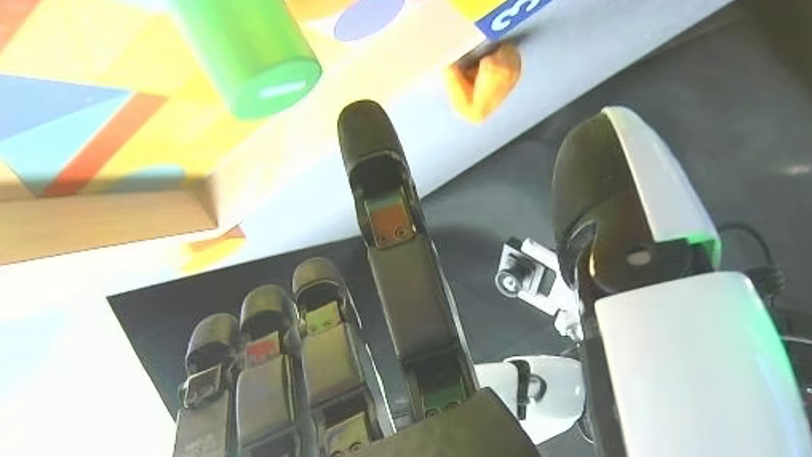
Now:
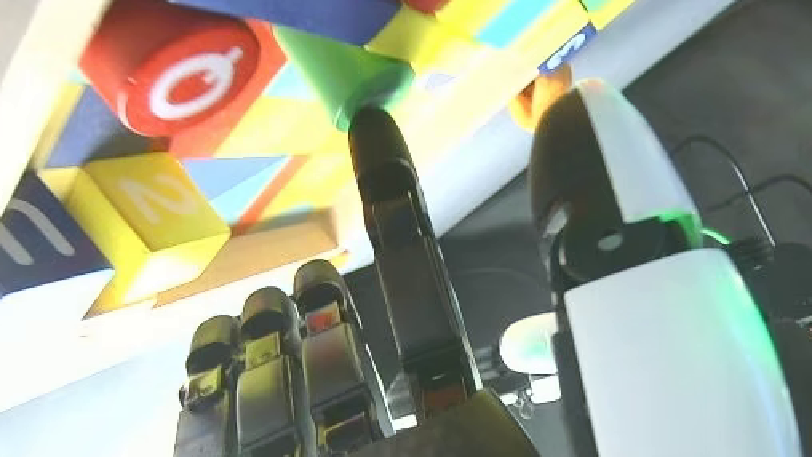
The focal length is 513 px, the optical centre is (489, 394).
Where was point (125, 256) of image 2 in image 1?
out of view
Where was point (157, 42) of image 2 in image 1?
out of view
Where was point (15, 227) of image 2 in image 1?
out of view
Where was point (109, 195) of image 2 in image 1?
out of view
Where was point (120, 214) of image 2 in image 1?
out of view
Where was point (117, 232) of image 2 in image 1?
out of view
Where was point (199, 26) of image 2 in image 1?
out of view
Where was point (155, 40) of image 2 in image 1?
out of view
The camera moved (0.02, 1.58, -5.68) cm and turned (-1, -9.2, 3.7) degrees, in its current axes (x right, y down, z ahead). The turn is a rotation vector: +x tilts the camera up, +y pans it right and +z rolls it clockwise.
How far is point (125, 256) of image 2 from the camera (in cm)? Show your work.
Match in image 1: out of view, so can't triangulate
Depth by eye ≈ 12.9 cm
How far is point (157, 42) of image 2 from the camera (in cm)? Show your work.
Match in image 1: out of view, so can't triangulate
Depth by eye ≈ 7.8 cm
